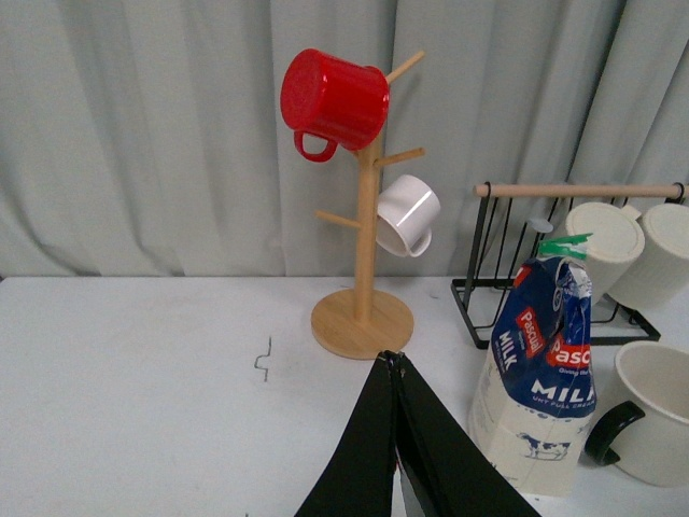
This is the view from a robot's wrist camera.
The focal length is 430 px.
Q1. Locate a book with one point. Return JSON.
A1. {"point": null}

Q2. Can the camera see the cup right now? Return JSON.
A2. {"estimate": true}

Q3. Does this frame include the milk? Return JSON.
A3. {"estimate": true}

